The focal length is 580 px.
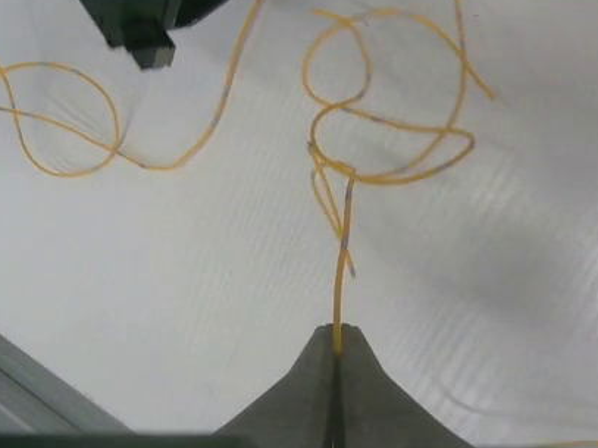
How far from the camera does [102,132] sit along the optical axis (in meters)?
0.288

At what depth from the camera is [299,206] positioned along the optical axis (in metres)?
0.247

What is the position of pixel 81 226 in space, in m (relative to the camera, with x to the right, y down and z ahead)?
(-0.109, 0.002, 0.297)

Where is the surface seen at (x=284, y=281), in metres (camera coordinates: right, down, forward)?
(-0.006, 0.025, 0.251)

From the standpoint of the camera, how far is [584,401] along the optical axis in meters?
0.202

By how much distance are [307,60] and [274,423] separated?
0.615 feet

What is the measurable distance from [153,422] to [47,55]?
190 mm

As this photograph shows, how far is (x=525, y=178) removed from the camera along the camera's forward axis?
209 mm

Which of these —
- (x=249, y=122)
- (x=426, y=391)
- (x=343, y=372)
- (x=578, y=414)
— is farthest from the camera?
(x=249, y=122)

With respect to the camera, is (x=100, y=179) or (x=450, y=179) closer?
(x=450, y=179)

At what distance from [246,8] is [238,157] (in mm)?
63

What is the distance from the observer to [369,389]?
0.096 meters

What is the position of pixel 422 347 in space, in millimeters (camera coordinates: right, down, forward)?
(50, 50, 227)

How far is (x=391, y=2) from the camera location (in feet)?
0.751

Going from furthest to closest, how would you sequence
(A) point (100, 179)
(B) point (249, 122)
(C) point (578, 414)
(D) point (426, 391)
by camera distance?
(A) point (100, 179) > (B) point (249, 122) > (D) point (426, 391) > (C) point (578, 414)

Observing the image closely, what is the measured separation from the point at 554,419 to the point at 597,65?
131 millimetres

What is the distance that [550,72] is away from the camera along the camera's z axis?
20.5cm

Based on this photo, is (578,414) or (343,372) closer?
(343,372)

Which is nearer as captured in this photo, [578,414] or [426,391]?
[578,414]

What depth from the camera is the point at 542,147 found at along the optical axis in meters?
0.207

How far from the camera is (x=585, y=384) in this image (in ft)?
0.662

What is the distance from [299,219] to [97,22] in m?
0.108
